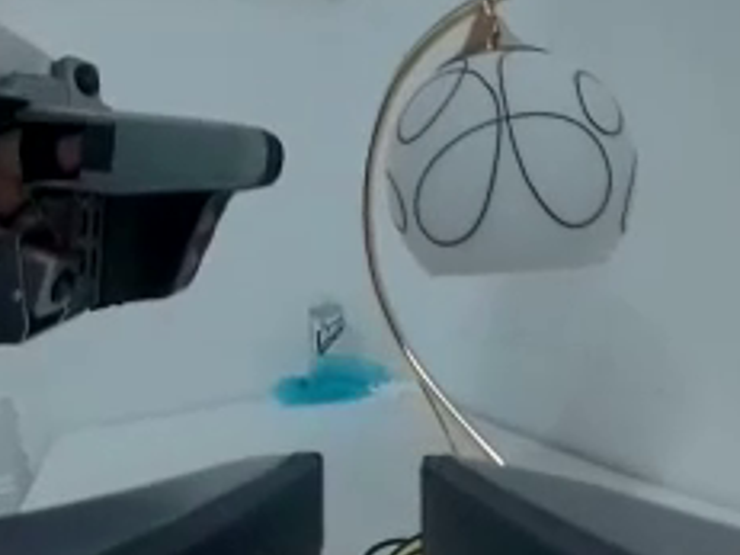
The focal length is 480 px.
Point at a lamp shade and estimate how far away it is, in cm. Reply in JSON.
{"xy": [507, 158], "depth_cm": 20.5}
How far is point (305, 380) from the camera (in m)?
0.793
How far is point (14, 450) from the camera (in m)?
0.546
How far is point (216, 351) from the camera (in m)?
0.772
